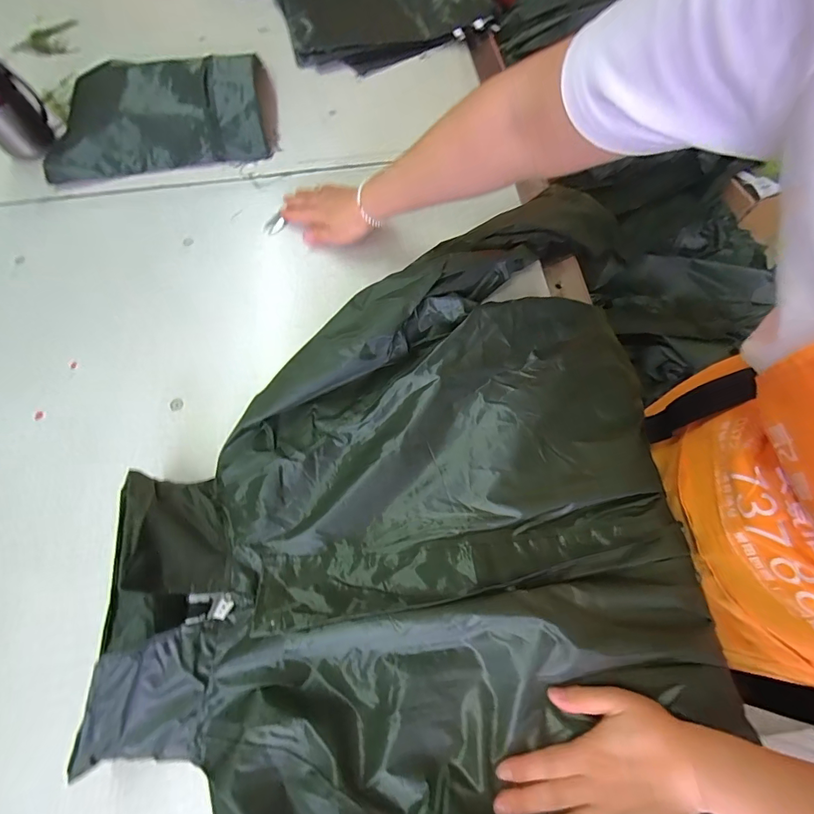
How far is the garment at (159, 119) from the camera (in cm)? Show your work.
Edges: (44, 159), (276, 136)
Real size ≈ 35.4 cm
Size in the image = √((276 - 44)² + (159 - 136)²) = 233 px
Focal length ≈ 400 px
Distance from the camera = focal length × real size / size in the image = 400 × 35.4 / 233 = 60.8 cm
